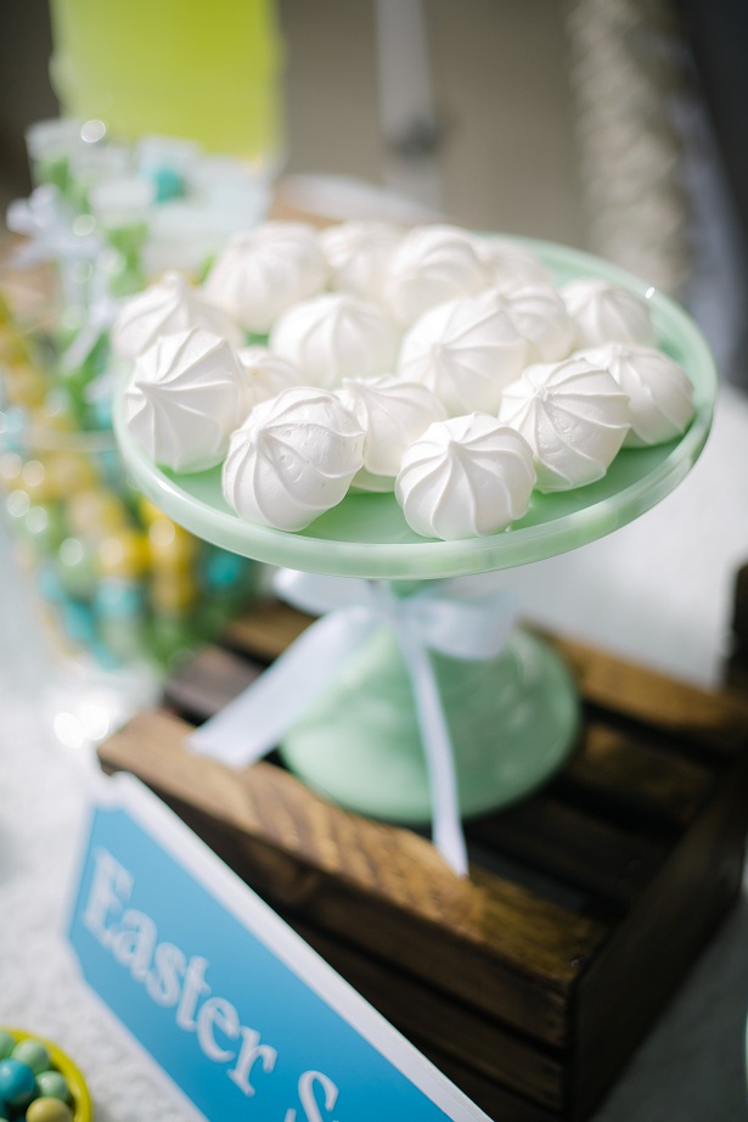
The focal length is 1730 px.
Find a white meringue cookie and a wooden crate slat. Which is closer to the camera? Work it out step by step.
White meringue cookie: at (292, 459), depth ≈ 53.0 cm
Wooden crate slat: at (378, 880), depth ≈ 61.8 cm
Depths: 53.0 < 61.8
Closer: white meringue cookie
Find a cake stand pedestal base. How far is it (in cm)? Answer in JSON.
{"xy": [481, 723], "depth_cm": 65.2}
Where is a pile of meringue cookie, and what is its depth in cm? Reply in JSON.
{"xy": [394, 377], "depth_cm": 56.8}
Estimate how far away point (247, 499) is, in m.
0.538
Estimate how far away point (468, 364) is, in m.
0.566
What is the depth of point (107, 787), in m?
0.639
